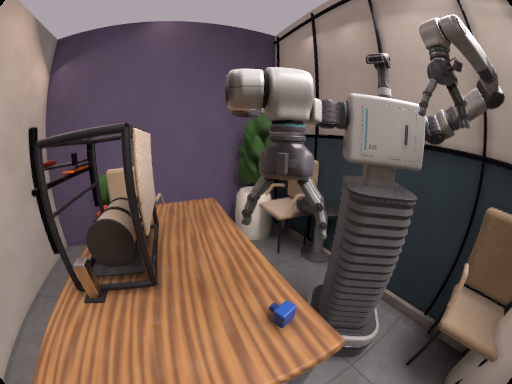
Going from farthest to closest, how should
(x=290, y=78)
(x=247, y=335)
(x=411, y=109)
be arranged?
1. (x=411, y=109)
2. (x=247, y=335)
3. (x=290, y=78)

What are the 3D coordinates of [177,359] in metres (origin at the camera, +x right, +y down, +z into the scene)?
(-0.166, 0.354, 0.267)

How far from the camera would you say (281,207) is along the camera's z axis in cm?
203.3

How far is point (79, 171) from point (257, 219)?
187.3cm

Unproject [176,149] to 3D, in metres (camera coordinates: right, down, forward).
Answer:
(-0.947, -0.506, 2.096)

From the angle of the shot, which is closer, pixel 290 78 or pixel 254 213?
pixel 290 78

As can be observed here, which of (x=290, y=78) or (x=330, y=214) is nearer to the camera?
(x=290, y=78)

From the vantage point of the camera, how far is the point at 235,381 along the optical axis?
23.5 cm

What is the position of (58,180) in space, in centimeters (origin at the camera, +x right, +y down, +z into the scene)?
(-61.9, -3.6, 36.5)

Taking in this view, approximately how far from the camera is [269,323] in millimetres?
388

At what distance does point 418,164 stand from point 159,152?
2.332 meters

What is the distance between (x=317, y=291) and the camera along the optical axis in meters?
1.108

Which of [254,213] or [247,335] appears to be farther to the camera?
[254,213]

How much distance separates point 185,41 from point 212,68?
53.5 cm

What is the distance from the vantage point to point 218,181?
7.976ft

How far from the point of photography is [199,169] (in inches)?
89.88

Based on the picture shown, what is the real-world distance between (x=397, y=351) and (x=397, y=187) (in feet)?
3.650

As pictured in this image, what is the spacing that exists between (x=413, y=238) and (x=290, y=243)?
142.2 cm

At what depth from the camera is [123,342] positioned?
0.877 feet

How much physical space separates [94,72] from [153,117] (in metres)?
1.054

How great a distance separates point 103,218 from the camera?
478 mm

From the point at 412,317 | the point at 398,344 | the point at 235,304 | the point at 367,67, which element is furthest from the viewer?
the point at 367,67

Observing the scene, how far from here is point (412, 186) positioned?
1.008 meters
